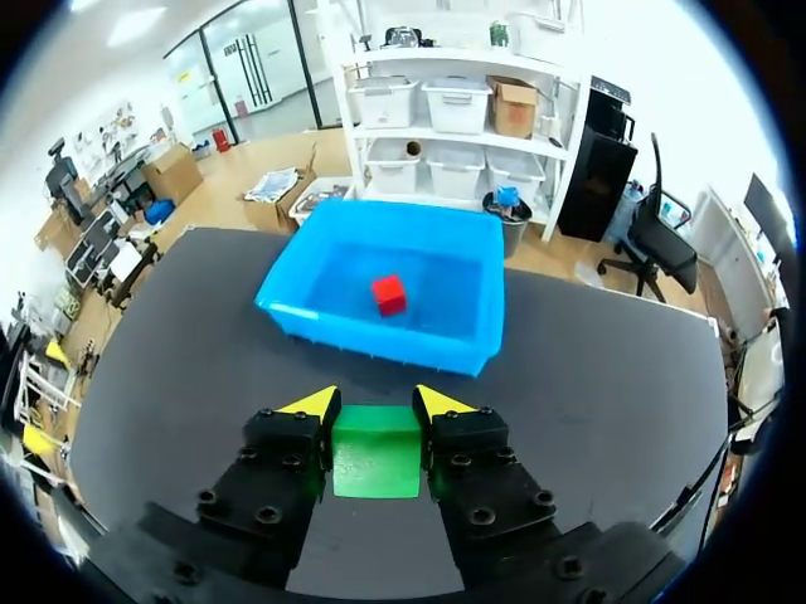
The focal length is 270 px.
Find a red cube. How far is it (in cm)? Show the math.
Position in the image: (391, 295)
Opposite edges: (384, 279), (395, 312)
Apparent size = √((395 − 384)² + (312 − 279)²) = 35 px
True size ≈ 3.7 cm
Depth = focal length × true size ÷ apparent size = 270 × 3.7 ÷ 35 = 28.5 cm
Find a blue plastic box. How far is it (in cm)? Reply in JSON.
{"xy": [443, 252], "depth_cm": 33.0}
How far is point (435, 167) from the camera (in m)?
1.23
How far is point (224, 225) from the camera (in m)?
1.71
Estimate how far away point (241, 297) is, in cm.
33.1
